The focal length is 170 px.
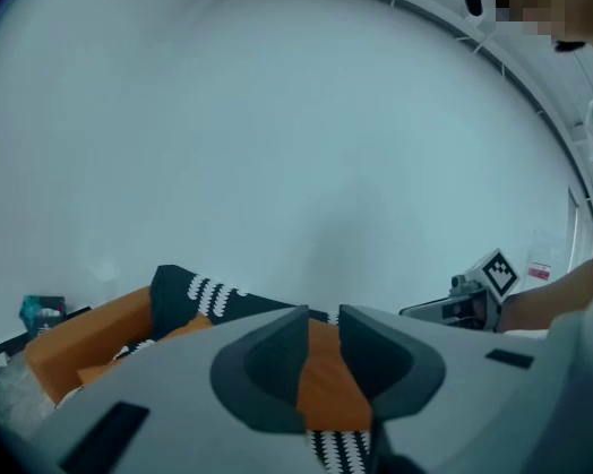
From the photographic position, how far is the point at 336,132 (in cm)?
62.0

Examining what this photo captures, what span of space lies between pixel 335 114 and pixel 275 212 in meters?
0.492

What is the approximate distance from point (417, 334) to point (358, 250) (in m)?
0.642

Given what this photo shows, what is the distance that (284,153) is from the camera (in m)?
0.647

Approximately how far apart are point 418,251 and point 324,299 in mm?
465

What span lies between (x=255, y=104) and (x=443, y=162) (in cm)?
91.9

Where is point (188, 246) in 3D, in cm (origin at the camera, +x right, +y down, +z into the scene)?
(-48.1, 4.6, 71.6)

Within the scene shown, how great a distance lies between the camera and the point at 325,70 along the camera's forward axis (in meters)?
0.585

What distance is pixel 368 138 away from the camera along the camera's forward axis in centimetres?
61.0

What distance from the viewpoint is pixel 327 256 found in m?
0.677

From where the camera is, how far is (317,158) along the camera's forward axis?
63.9 centimetres

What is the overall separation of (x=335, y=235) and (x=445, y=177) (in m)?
0.609

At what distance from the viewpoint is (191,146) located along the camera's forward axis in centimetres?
66.9

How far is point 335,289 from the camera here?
27.17 inches

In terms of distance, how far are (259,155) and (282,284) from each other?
538 mm

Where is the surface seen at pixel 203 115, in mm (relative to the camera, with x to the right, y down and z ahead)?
(-456, -549, 650)

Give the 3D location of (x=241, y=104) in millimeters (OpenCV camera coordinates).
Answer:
(-266, -585, 634)

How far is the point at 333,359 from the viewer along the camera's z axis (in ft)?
1.712
